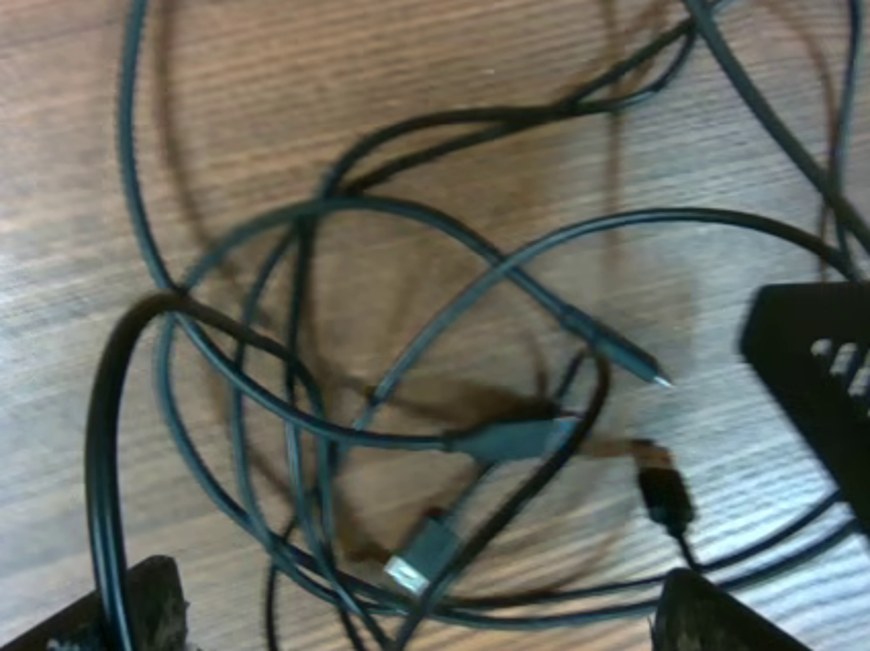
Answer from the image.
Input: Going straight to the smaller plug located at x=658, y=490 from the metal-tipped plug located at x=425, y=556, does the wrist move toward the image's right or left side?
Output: right
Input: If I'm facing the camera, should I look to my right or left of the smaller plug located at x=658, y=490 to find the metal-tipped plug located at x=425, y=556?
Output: right
